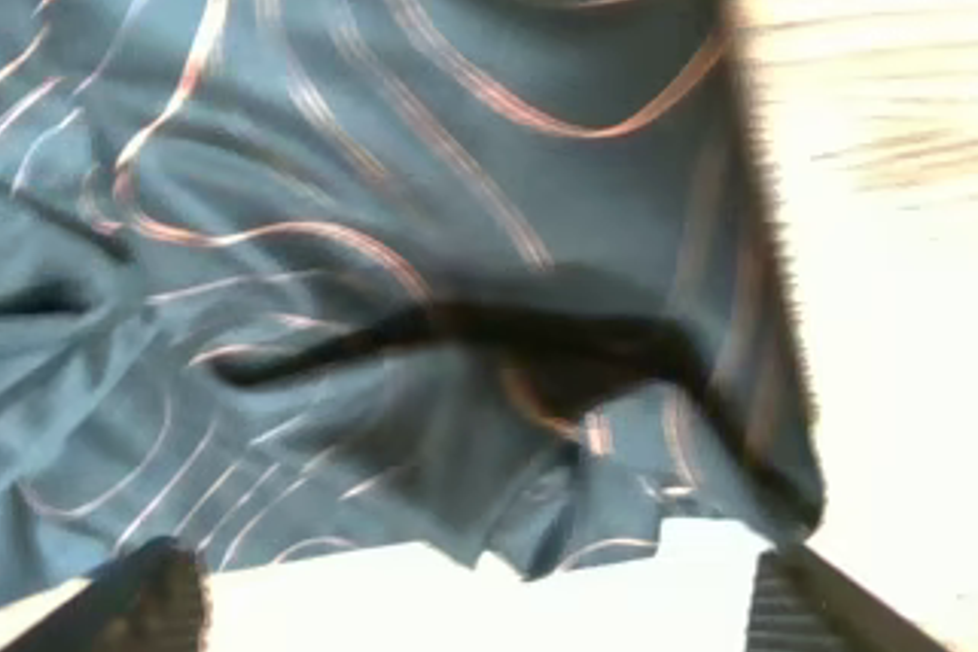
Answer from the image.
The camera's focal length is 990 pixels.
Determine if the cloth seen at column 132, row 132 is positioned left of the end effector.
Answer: Yes
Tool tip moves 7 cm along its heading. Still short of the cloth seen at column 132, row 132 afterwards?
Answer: Yes
